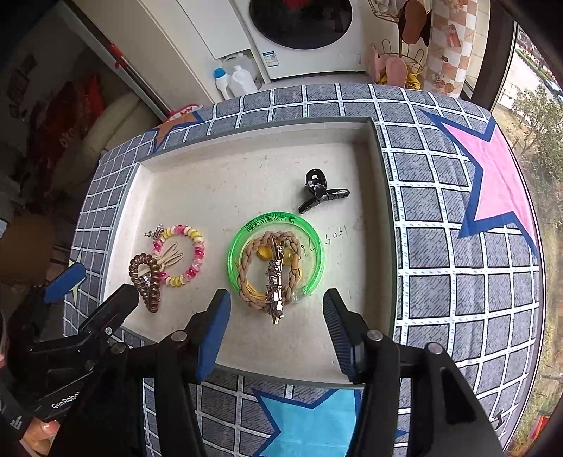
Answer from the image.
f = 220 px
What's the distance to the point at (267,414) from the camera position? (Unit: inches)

It's 5.5in away.

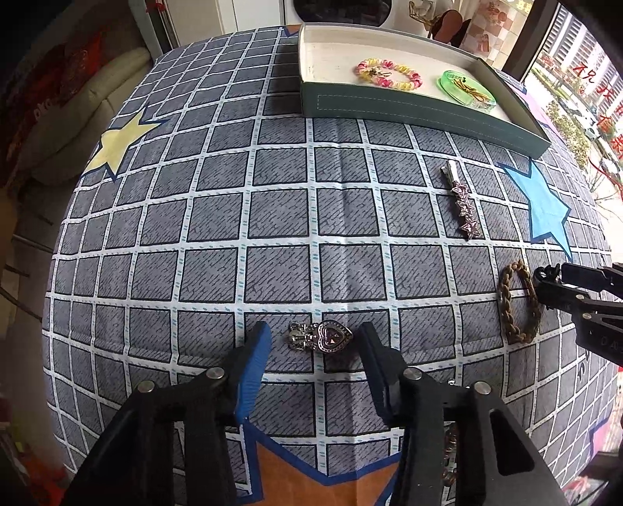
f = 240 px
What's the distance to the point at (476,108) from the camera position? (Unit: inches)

It's 7.3in away.

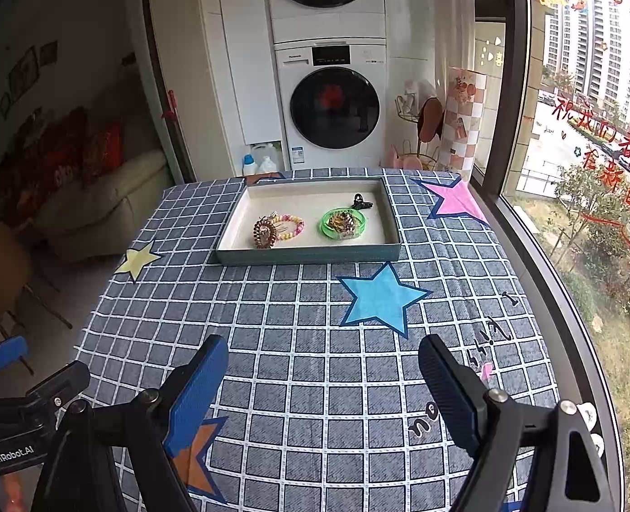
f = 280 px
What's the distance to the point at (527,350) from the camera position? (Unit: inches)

It's 10.9in away.

